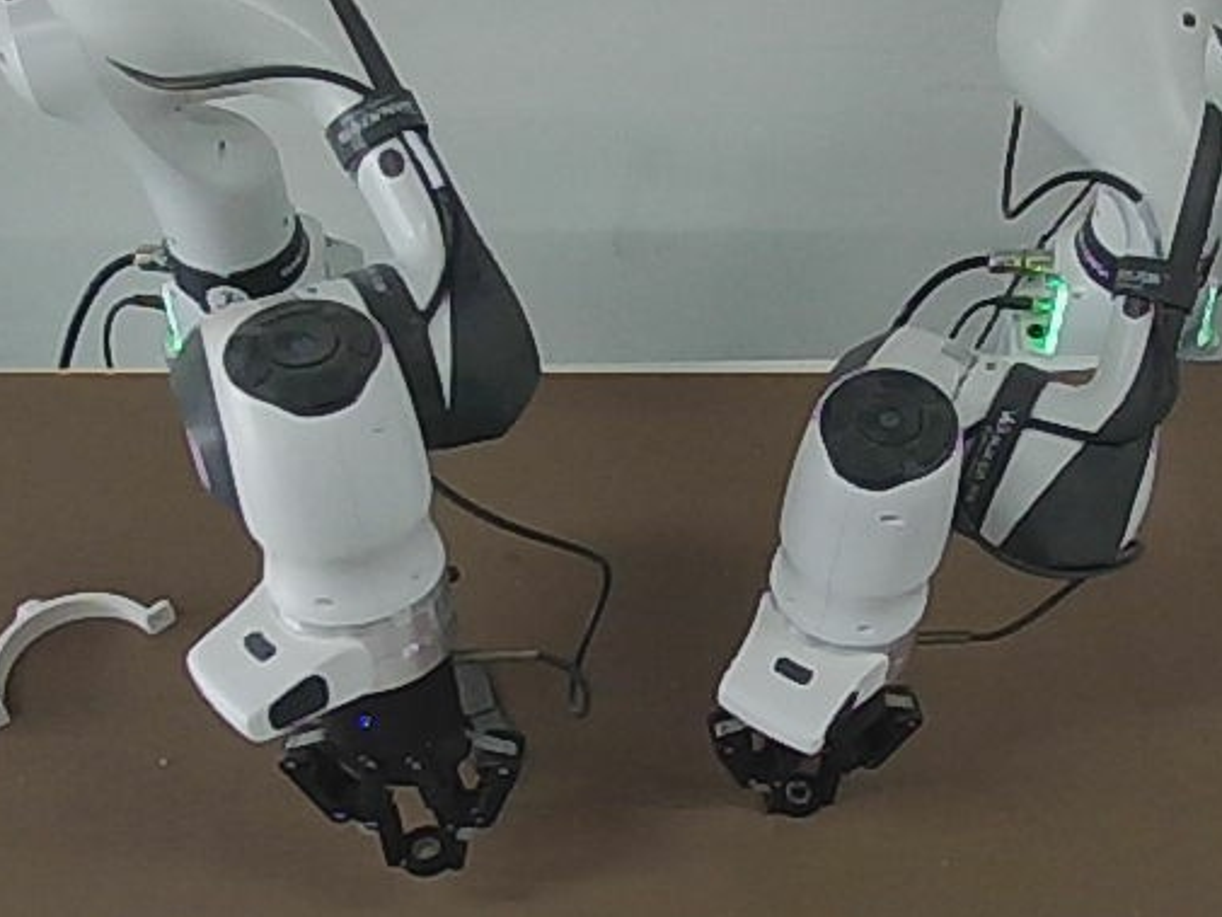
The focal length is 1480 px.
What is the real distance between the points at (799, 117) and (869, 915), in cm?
116.0
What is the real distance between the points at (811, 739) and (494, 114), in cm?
122.8
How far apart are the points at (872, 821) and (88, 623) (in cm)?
58.1
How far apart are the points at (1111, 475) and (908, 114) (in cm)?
115.8
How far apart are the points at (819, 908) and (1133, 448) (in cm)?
36.1
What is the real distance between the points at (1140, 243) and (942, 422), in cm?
16.0
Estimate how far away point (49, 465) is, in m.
1.170
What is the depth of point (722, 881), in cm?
96.6
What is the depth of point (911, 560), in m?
0.748
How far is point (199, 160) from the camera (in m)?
1.178
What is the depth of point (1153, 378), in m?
0.775
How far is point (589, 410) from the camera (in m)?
1.217
